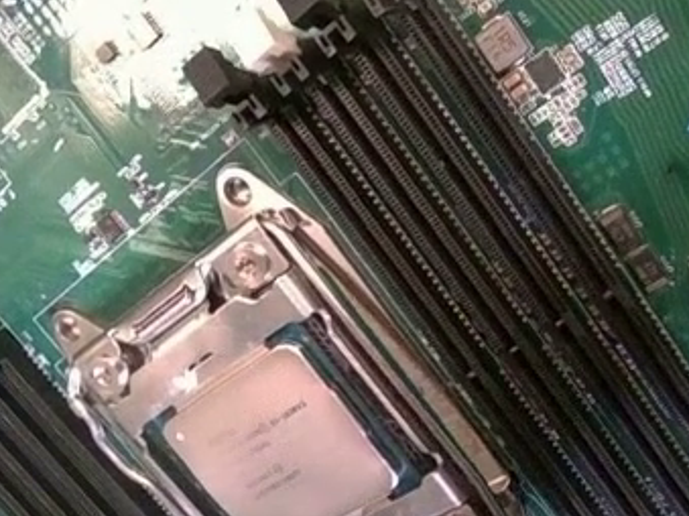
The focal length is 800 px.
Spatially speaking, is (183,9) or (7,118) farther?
(7,118)

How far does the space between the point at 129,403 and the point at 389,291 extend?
65 millimetres

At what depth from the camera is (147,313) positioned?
0.560 feet

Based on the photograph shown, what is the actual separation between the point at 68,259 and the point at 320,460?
0.07 metres

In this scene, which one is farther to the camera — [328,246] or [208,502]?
[208,502]

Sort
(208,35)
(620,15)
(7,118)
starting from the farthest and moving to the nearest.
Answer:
(7,118) → (208,35) → (620,15)

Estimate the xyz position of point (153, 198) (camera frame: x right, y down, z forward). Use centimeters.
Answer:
(-3.7, -1.1, 16.7)

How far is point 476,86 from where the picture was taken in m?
0.13

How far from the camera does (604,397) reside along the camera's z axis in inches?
5.55

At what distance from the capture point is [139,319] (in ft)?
0.56

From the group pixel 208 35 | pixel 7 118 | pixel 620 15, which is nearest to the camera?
pixel 620 15

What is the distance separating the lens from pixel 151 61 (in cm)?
15.8

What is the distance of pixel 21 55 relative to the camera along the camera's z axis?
0.17 m

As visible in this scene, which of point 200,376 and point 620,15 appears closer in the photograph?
point 620,15

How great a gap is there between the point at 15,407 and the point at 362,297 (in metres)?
0.09

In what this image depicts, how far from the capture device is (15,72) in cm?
16.9

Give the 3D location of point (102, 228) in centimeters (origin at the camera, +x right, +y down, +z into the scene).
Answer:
(-4.9, -0.6, 17.3)

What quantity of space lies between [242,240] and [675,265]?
0.08m

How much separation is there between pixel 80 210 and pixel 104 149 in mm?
15

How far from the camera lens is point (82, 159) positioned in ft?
0.56

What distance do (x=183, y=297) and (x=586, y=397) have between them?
81 mm

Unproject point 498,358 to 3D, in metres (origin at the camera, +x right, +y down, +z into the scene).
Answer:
(0.029, 0.019, 0.148)

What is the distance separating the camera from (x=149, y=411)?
0.18 meters
